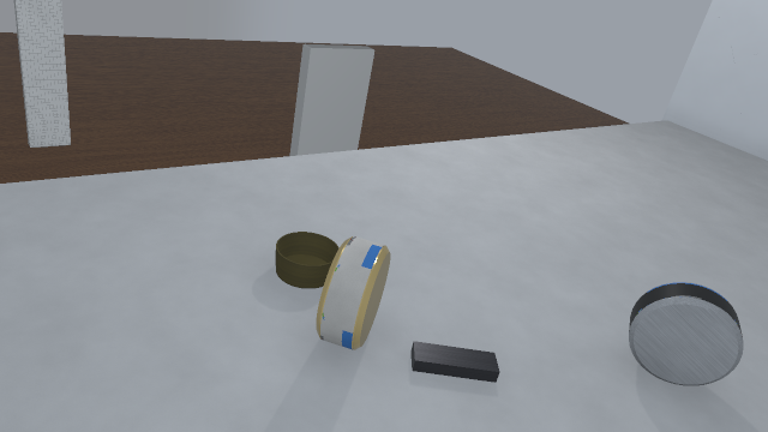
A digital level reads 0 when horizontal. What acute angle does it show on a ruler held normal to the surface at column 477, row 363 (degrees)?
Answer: 88
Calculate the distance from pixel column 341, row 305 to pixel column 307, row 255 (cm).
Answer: 15.9
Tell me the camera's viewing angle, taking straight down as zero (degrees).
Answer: 63
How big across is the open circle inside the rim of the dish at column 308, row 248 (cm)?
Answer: 5.6
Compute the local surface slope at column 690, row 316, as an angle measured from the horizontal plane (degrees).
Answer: 90
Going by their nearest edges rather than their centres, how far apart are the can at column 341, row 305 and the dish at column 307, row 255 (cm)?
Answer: 2.6
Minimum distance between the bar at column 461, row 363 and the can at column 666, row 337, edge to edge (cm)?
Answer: 12.2
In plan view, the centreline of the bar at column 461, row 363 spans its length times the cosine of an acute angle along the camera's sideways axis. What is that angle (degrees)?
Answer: 0
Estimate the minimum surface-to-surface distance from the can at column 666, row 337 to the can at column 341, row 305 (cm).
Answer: 21.2
